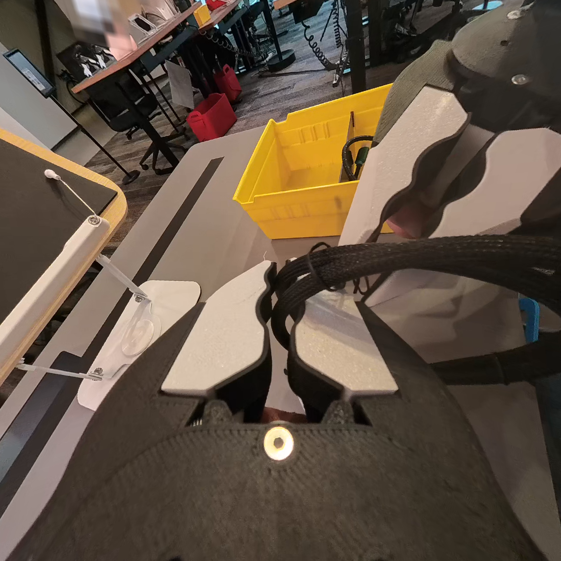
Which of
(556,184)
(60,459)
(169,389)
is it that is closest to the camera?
(169,389)

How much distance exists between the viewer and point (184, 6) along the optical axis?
2.063 metres

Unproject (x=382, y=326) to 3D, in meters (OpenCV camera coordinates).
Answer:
(0.036, 0.016, 0.083)

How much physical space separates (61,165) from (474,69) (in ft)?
1.402

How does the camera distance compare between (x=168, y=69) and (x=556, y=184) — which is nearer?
(x=556, y=184)

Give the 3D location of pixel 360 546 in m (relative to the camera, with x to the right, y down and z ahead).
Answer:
(0.013, 0.042, 0.037)

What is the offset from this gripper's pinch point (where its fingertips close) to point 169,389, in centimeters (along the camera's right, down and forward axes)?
(-3.0, 4.0, -7.9)

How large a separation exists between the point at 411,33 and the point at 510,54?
3027 mm

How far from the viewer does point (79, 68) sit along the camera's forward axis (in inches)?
76.95

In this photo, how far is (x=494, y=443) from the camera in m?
0.194

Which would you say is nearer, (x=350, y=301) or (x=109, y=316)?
(x=350, y=301)

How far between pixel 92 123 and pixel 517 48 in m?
6.069

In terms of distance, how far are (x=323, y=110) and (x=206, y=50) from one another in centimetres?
349.3

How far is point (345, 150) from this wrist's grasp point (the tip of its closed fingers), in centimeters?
26.0

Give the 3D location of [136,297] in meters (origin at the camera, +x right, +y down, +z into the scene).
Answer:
(-0.257, 0.031, 0.420)

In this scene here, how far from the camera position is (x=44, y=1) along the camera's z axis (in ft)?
14.818

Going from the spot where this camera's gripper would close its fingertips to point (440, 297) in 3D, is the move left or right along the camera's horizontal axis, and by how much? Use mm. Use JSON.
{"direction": "right", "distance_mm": 182}

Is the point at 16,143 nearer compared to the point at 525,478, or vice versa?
the point at 525,478

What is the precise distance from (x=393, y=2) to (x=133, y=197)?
3.472 metres

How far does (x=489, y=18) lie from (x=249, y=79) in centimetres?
413.4

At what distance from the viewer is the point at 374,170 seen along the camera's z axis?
4.02 inches

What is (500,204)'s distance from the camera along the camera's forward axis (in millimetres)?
89

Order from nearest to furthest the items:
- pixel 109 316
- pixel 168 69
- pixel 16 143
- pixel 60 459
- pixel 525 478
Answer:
pixel 525 478 < pixel 16 143 < pixel 60 459 < pixel 109 316 < pixel 168 69

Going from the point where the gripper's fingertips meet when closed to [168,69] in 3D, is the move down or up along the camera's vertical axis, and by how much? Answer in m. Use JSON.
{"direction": "up", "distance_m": 2.473}

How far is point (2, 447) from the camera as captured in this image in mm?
384

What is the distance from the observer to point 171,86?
9.547 ft

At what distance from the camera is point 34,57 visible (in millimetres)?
4357
